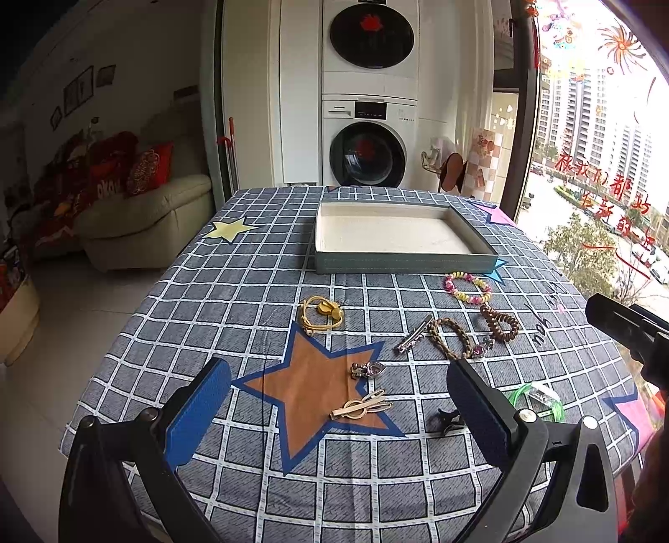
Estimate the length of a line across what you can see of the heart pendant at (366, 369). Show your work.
True size ≈ 3.3 cm
Edges: (350, 371), (384, 368)
Size in the image = √((384 - 350)² + (371 - 368)²) = 34 px
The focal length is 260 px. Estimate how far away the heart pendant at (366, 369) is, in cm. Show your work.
Distance from the camera = focal length × true size / size in the image = 260 × 3.3 / 34 = 25.2 cm
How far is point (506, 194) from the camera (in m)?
1.185
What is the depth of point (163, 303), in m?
0.314
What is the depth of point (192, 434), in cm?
6.8
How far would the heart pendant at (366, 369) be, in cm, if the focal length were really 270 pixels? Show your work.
Distance from the camera = focal length × true size / size in the image = 270 × 3.3 / 34 = 26.2 cm
